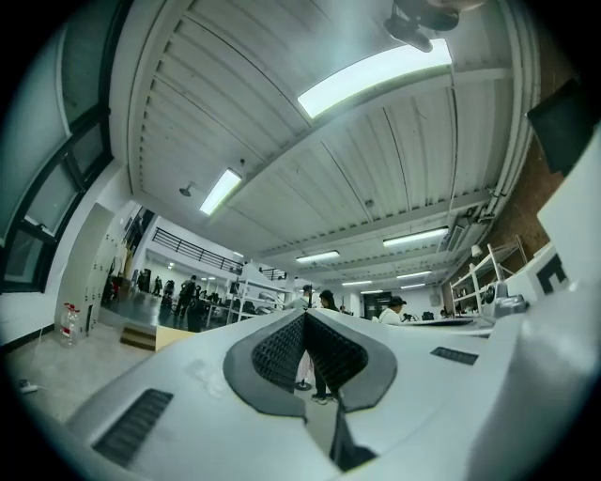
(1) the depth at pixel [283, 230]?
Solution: 2908 mm
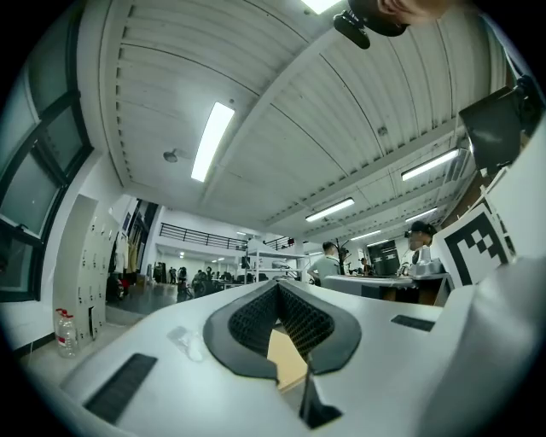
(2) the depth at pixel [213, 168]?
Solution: 1779 mm
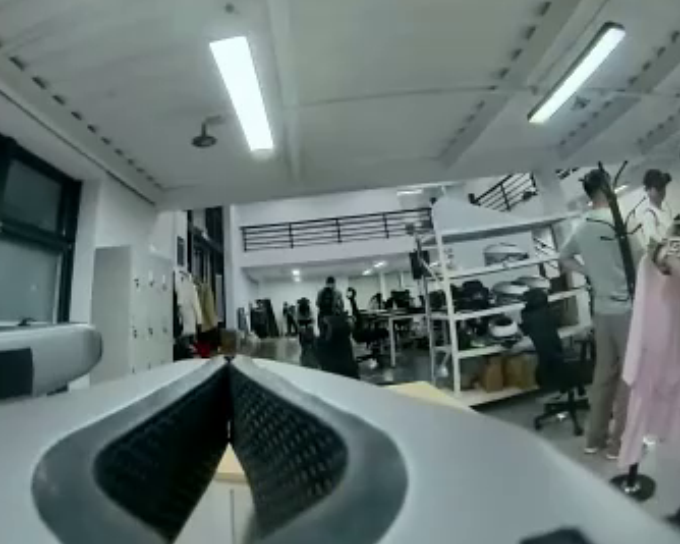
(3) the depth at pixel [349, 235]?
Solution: 5540 mm
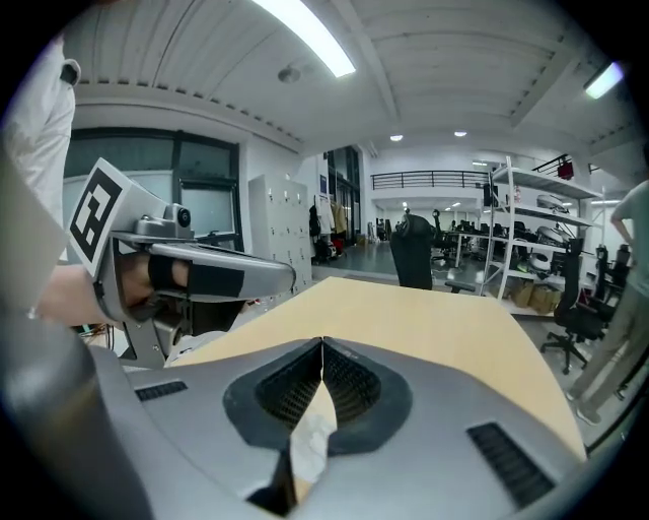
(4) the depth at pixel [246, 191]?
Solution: 1837 mm
